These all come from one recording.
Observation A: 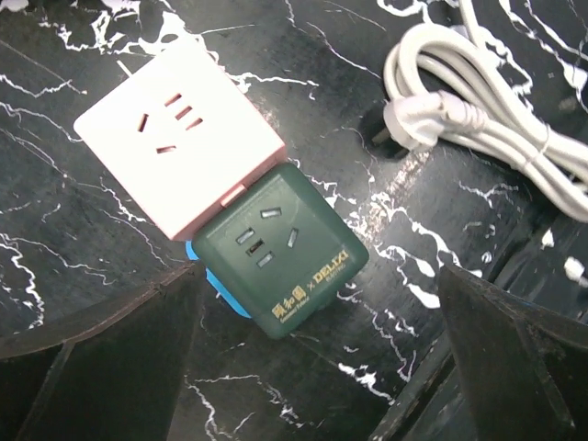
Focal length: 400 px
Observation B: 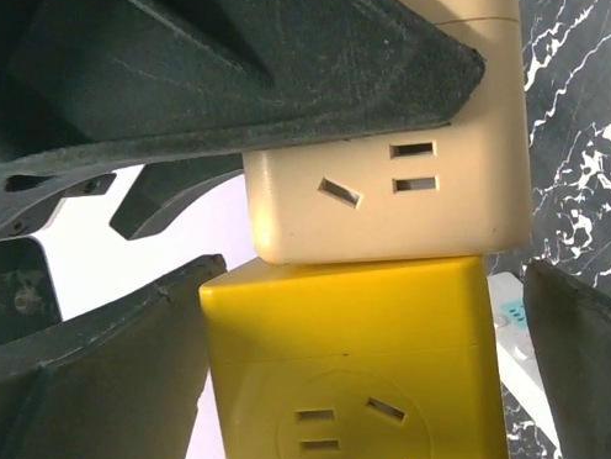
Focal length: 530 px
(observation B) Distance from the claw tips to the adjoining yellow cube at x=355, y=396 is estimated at 5.1cm.
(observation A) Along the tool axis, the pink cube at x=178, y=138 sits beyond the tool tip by 4.0cm.
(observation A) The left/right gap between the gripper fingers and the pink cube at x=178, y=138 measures 5.4cm left.
